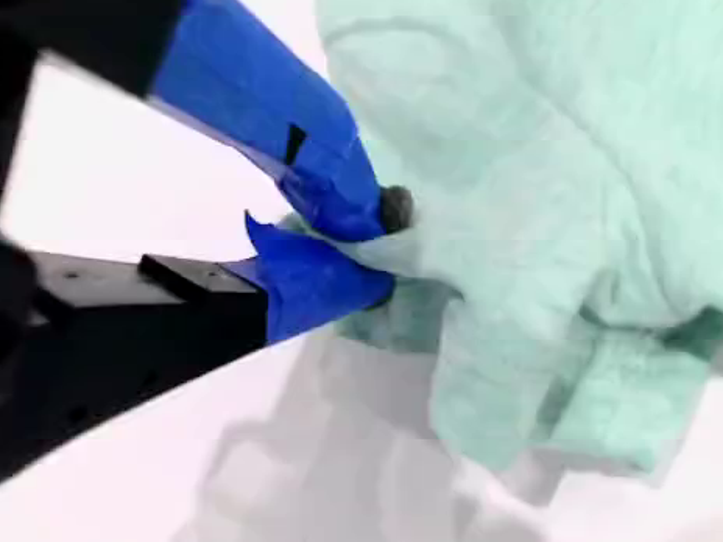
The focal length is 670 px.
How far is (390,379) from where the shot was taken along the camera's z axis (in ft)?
0.518

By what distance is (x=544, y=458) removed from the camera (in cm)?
12.4

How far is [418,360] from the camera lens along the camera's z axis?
0.154 m

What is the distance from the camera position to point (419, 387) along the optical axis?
0.495ft
